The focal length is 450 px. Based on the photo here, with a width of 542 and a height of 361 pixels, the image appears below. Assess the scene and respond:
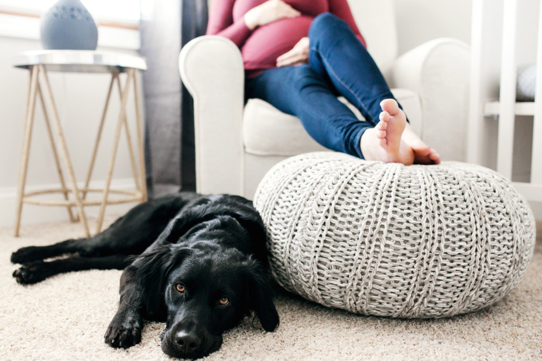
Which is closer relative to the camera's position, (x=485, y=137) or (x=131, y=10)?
(x=485, y=137)

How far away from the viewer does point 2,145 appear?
2.17 metres

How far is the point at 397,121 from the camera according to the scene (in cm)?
113

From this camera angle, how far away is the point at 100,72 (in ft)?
6.97

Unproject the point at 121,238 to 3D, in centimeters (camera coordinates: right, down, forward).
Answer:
(-49, 19, 146)

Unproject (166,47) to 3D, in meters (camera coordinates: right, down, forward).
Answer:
(-0.55, -0.70, 2.36)

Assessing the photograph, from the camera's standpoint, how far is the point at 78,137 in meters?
2.42

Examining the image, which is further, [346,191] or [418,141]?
[418,141]

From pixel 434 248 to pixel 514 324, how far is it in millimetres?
329

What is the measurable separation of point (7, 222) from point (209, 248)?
1.62 meters

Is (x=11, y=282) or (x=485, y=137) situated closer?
(x=11, y=282)

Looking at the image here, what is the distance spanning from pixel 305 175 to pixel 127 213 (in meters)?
0.73

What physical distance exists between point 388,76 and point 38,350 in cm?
197

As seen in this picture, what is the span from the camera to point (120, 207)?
2634mm

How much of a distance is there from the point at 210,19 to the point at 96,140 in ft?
2.74

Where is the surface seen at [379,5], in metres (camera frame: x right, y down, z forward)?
(0.63, -1.01, 2.61)

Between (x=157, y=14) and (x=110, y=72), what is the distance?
528 millimetres

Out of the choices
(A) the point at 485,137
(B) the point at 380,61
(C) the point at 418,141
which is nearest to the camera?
(C) the point at 418,141

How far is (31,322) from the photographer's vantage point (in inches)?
42.1

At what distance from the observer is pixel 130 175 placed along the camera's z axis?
8.86ft

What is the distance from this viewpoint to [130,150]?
229 cm

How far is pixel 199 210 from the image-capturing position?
4.20 feet

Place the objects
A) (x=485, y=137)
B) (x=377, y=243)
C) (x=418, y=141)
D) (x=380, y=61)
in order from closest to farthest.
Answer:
(x=377, y=243) → (x=418, y=141) → (x=485, y=137) → (x=380, y=61)
